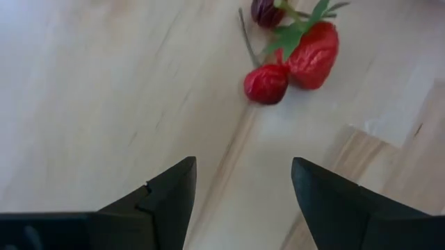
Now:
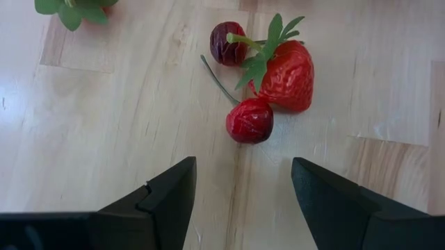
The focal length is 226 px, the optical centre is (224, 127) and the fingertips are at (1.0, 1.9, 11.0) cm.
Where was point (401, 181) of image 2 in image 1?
[368, 171]
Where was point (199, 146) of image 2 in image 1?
[210, 98]
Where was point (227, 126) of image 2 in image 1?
[245, 83]
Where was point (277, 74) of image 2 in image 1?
[306, 50]
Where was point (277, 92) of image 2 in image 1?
[299, 66]
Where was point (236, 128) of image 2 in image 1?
[254, 87]
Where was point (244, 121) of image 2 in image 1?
[263, 83]
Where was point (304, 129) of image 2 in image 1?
[309, 105]
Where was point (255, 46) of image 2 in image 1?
[293, 15]
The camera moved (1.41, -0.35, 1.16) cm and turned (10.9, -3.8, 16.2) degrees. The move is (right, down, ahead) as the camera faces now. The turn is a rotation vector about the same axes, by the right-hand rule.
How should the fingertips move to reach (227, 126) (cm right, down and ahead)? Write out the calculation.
Match in image 1: (245, 83)
Lens distortion: small
Corrected for the turn = (245, 83) rotated by (-10.9, 3.8, -16.2) degrees = (253, 120)
Disparity in x = 253 - 227 = 26 px
Pixels from centre = 253 - 224 = 29 px
Depth = (focal length * move right - pixels from centre * move ahead) / disparity = (226 * 1.41 - 29 * 1.16) / 26 = (318.66 - 33.64) / 26 = 285.02 / 26 = 11.0 cm
Right of the camera = (x - centre x) * depth / focal length = (227 - 224) * 11.0 / 226 = 0.1 cm
Down from the camera = (y - centre y) * depth / focal length = (126 - 127) * 11.0 / 226 = 0.0 cm
Offset = (right, down, depth) - fingertips = (0.1, 0.0, 11.0) - (1.0, 1.9, 11.0) = (-0.9, -1.9, 0.0) cm
Would the fingertips close on that exact spot? no
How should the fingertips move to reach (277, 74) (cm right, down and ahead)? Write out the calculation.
Match in image 1: (306, 50)
Lens distortion: small
Corrected for the turn = (306, 50) rotated by (-10.9, 3.8, -16.2) degrees = (300, 73)
Disparity in x = 300 - 277 = 23 px
Pixels from centre = 300 - 224 = 76 px
Depth = (focal length * move right - pixels from centre * move ahead) / disparity = (226 * 1.41 - 76 * 1.16) / 23 = (318.66 - 88.16) / 23 = 230.5 / 23 = 10.0 cm
Right of the camera = (x - centre x) * depth / focal length = (277 - 224) * 10.0 / 226 = 2.3 cm
Down from the camera = (y - centre y) * depth / focal length = (74 - 127) * 10.0 / 226 = -2.3 cm
Offset = (right, down, depth) - fingertips = (2.3, -2.3, 10.0) - (1.0, 1.9, 11.0) = (1.3, -4.2, -1.0) cm
Would the fingertips close on that exact spot? no
